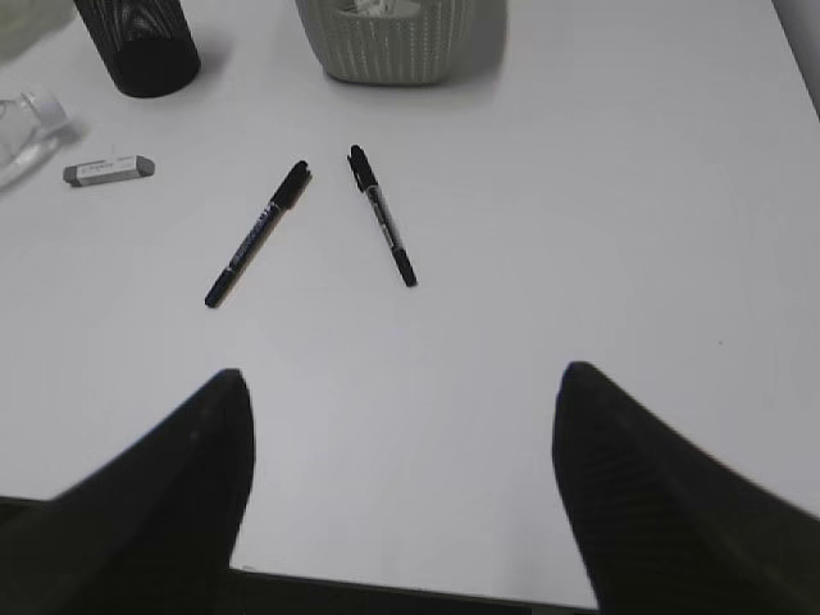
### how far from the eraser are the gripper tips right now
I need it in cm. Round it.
43 centimetres

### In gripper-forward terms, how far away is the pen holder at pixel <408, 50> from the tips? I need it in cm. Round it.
43 centimetres

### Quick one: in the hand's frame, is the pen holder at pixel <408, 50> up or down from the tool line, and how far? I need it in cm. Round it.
4 centimetres up

